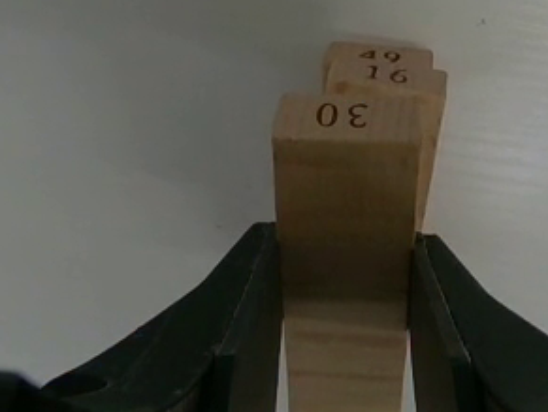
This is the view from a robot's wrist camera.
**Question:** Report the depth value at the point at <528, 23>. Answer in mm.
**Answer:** approximately 160 millimetres

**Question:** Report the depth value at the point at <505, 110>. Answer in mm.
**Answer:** approximately 173 millimetres

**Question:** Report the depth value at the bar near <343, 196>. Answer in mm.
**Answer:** approximately 125 millimetres

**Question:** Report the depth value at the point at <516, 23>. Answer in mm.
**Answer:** approximately 161 millimetres

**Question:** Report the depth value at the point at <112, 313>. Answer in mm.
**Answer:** approximately 236 millimetres

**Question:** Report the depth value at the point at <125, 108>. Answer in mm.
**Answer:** approximately 196 millimetres

